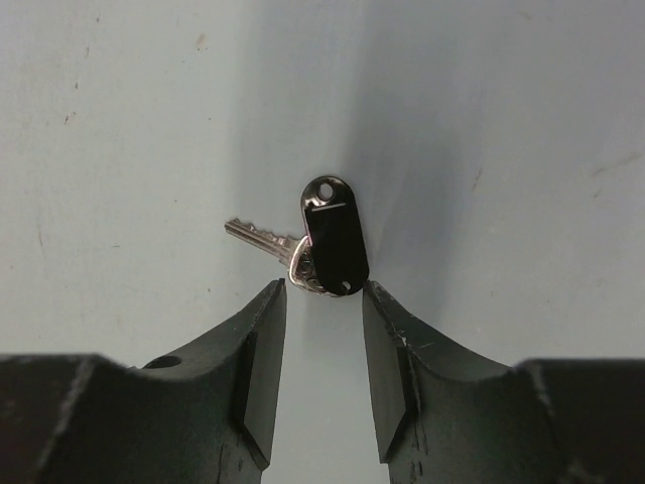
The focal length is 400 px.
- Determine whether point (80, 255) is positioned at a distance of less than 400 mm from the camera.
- yes
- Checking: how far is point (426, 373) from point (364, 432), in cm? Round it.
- 13 cm
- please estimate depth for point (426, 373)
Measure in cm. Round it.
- 7 cm
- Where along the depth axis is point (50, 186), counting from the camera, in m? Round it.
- 0.19 m
